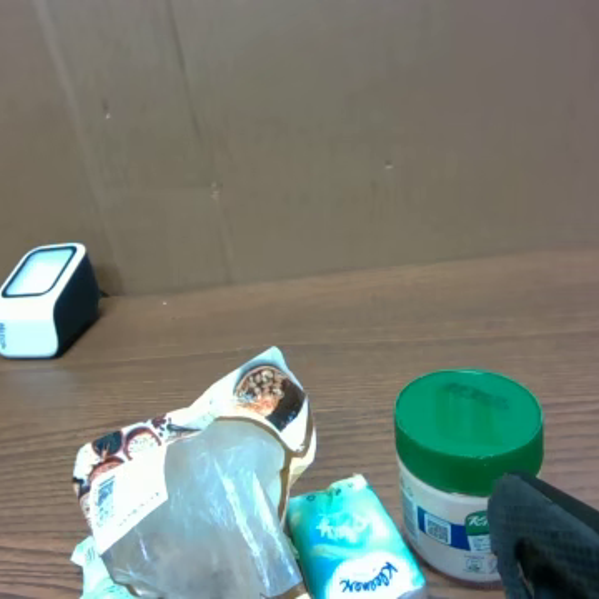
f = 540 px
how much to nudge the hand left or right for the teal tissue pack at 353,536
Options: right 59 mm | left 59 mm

right 59 mm

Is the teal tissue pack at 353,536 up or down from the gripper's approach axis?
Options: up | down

down

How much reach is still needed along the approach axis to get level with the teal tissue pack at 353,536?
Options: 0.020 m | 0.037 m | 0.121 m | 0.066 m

0.121 m

